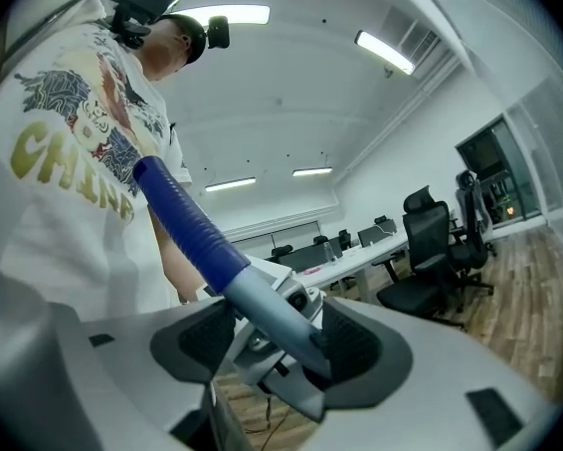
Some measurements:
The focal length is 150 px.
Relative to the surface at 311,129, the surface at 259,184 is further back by 1.50 m.
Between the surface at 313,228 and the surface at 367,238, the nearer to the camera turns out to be the surface at 367,238.
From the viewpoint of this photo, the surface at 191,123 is 2.17 m away.
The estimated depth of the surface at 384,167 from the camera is 3.38 m.
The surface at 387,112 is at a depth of 2.71 m.
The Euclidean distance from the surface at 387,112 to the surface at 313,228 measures 4.14 m.
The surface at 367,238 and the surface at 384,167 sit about 2.61 m from each other.
